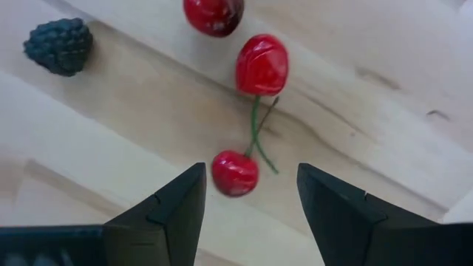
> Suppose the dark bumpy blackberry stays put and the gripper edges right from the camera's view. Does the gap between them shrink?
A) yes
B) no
B)
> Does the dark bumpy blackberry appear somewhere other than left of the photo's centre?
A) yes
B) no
B)
